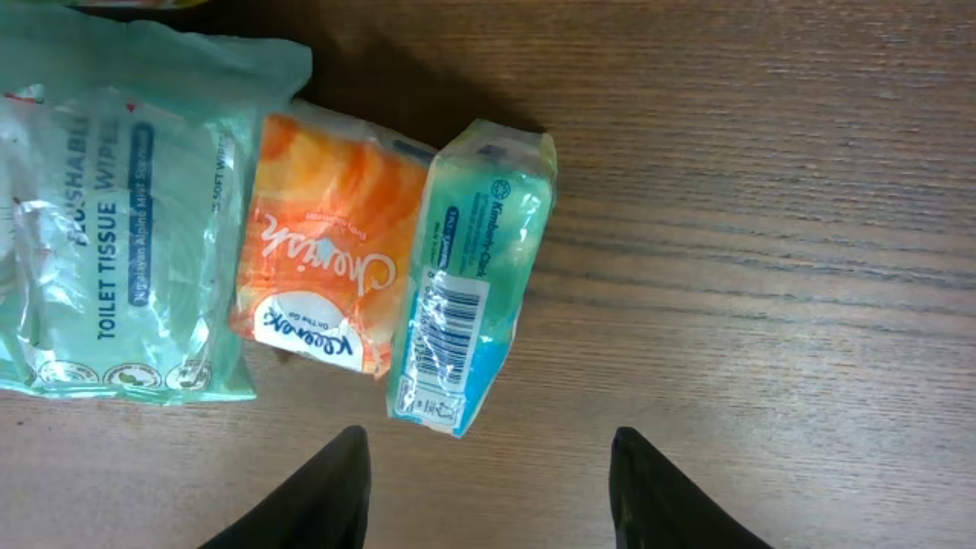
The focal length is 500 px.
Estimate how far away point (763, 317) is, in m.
0.169
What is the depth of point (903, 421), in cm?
18.3
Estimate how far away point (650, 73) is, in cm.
13.8
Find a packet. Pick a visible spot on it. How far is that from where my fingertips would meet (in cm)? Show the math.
Where the fingertips would meet: at (482, 455), depth ~ 9.5 cm
Packet: at (490, 195), depth ~ 10.3 cm
Ahead = object depth - fingertip depth = 10.3 - 9.5 = 0.8 cm
Right of the fingertips ~ 0.2 cm
Down from the fingertips ~ -5.1 cm
Straight-line distance = sqrt(ahead**2 + right**2 + down**2) = sqrt(0.8**2 + 0.2**2 + (-5.1)**2) = 5.2 cm
